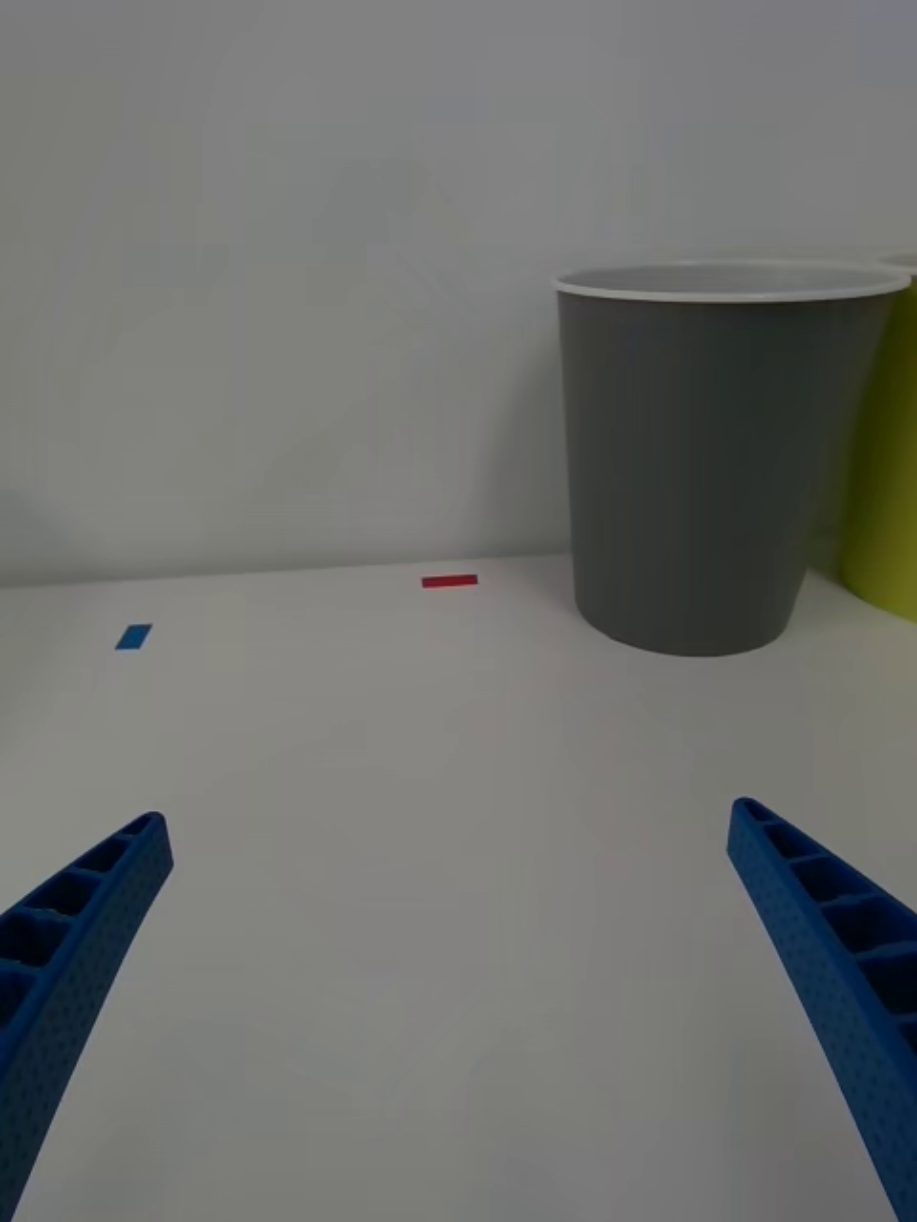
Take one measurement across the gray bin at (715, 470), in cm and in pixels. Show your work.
Physical span ≈ 28.0 cm
Edges: (732, 263), (738, 651)
Span in the image = √((738 - 732)² + (651 - 263)²) = 388 px
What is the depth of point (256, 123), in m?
0.507
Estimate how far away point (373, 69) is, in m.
0.496
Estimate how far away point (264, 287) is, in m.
0.555
